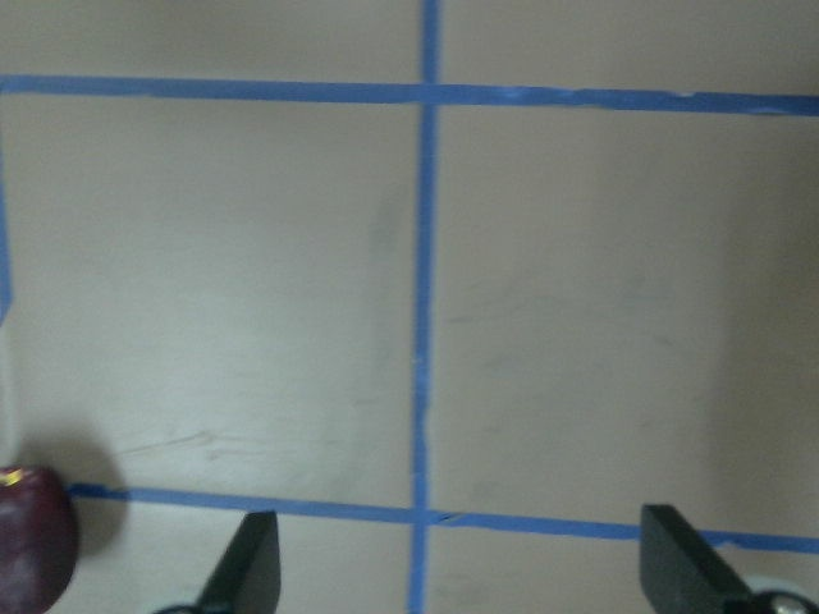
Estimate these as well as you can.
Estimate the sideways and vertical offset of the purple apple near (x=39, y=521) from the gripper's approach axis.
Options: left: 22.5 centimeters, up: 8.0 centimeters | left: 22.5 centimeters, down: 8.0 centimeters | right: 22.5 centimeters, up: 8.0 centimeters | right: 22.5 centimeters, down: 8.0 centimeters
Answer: left: 22.5 centimeters, down: 8.0 centimeters
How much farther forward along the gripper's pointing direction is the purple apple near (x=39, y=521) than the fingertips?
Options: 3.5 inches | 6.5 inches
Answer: 6.5 inches
